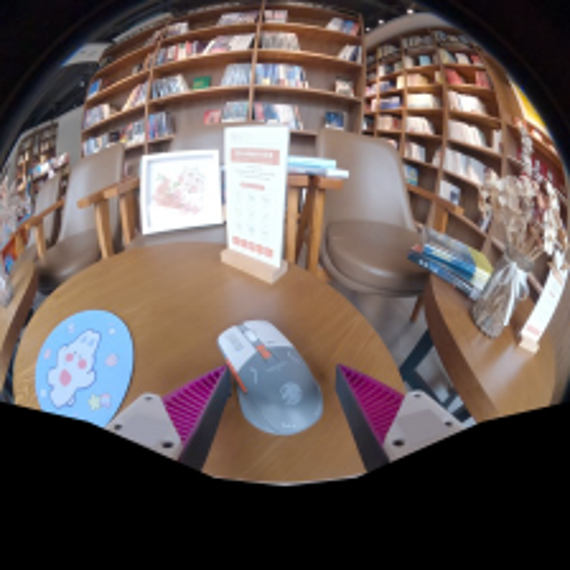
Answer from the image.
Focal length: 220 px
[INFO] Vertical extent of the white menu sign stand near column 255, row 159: 20 cm
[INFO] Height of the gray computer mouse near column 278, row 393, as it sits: 4 cm
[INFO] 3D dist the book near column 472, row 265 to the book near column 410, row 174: 251 cm
